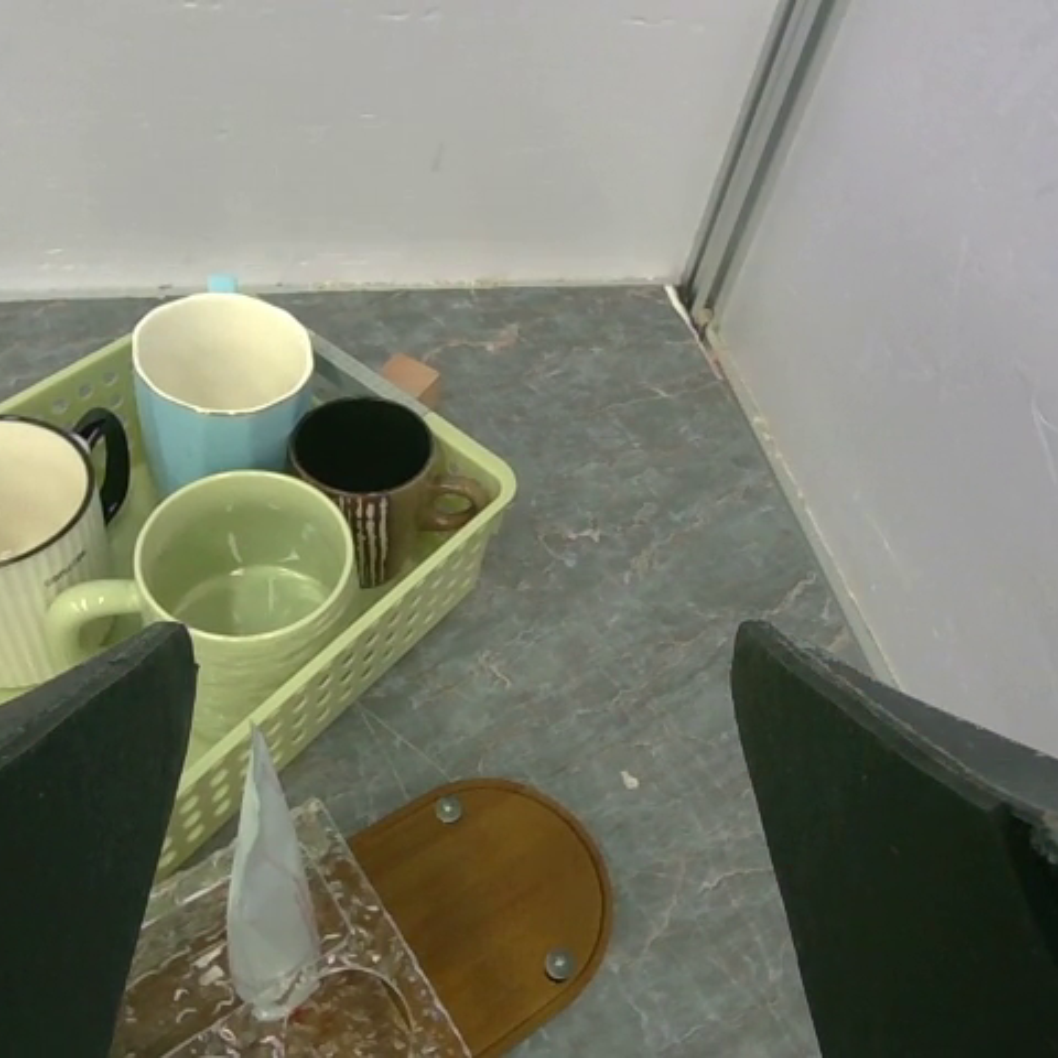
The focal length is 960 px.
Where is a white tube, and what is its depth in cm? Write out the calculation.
Position in the image: (267, 884)
Endpoints: (229, 880), (306, 870)
Apparent size = sqrt((306 - 229)^2 + (880 - 870)^2) = 78 px
True size: about 2.1 cm
Depth = focal length * true size / apparent size = 960 * 2.1 / 78 = 25.8 cm
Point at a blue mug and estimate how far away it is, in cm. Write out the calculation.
Position in the image: (223, 375)
Endpoints: (134, 407), (316, 364)
Apparent size = sqrt((316 - 134)^2 + (407 - 364)^2) = 187 px
True size: about 8.5 cm
Depth = focal length * true size / apparent size = 960 * 8.5 / 187 = 43.6 cm
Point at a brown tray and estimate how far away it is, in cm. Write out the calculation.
Position in the image: (490, 893)
Endpoints: (438, 788), (567, 1003)
Apparent size = sqrt((567 - 438)^2 + (1003 - 788)^2) = 251 px
True size: about 9.8 cm
Depth = focal length * true size / apparent size = 960 * 9.8 / 251 = 37.5 cm
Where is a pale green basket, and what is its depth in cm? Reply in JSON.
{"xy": [402, 607], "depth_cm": 42.0}
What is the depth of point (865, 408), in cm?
57.0
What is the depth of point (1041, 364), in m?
0.440
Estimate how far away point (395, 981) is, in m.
0.287
